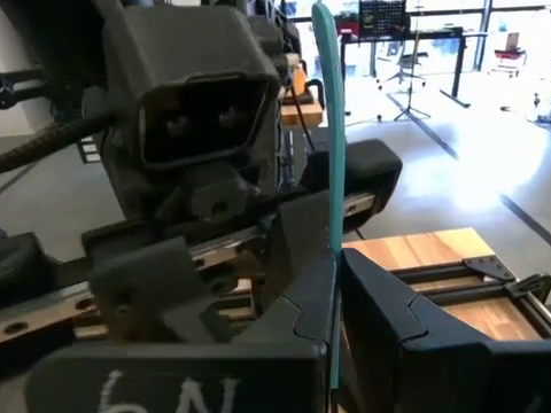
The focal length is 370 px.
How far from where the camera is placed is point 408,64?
4.169 m

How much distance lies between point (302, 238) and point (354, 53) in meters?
4.386

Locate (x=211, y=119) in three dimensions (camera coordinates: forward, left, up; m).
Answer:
(0.135, 0.022, 0.031)

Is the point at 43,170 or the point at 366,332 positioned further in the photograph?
the point at 43,170

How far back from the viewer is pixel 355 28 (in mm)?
3553

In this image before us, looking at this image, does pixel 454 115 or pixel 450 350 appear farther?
pixel 454 115

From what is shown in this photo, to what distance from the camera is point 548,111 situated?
336.7 cm

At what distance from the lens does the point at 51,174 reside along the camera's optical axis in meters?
3.326

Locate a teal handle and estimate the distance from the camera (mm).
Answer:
(336, 172), 102 mm

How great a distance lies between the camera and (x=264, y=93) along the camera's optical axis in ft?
0.442

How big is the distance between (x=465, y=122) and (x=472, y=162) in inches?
36.25

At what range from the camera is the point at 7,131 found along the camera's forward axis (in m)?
3.913

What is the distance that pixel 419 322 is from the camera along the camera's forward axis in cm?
6.3

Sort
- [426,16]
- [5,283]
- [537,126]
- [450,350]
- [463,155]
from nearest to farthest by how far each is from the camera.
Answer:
[450,350], [5,283], [463,155], [537,126], [426,16]

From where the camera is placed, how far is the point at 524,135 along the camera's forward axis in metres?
3.150

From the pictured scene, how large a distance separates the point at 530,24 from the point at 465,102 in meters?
1.035

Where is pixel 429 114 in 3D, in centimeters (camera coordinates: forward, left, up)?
(383.0, -163.6, 97.9)

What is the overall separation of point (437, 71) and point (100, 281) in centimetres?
477.4
